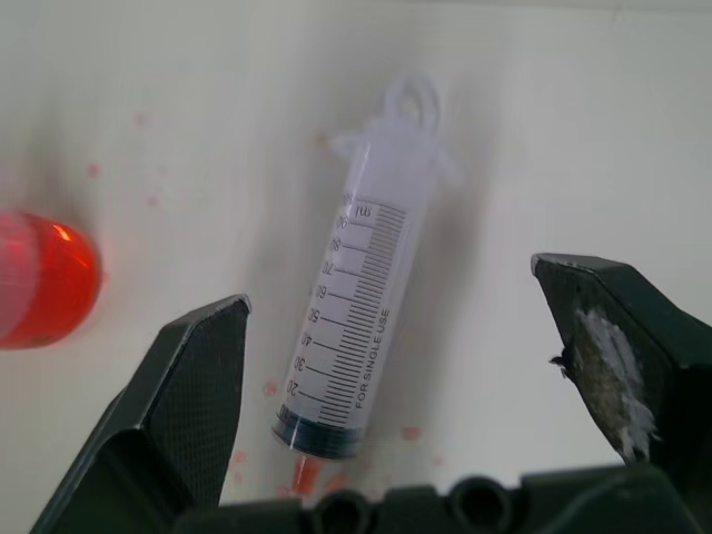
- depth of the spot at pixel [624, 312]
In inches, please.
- about 2.6 inches
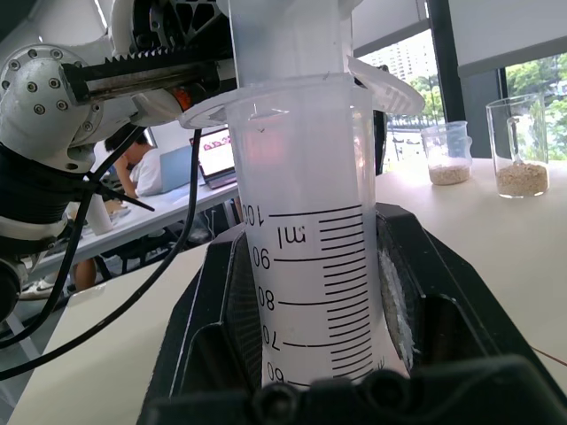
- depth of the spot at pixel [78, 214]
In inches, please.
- about 8.9 inches
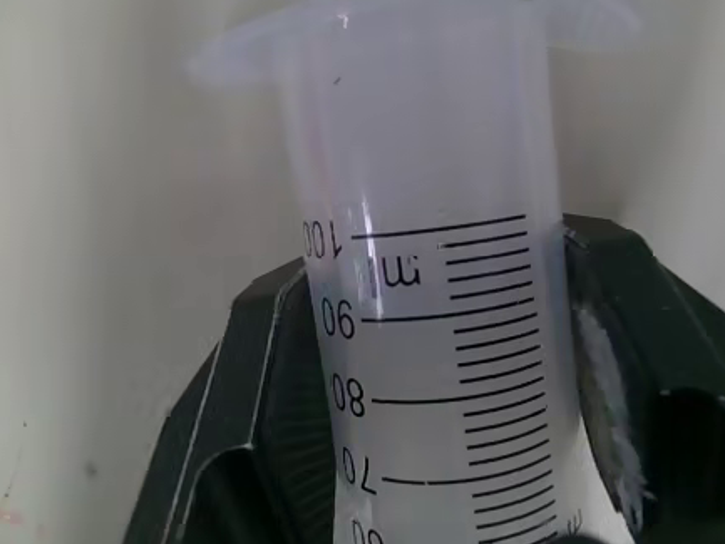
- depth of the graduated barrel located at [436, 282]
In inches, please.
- about 3.0 inches
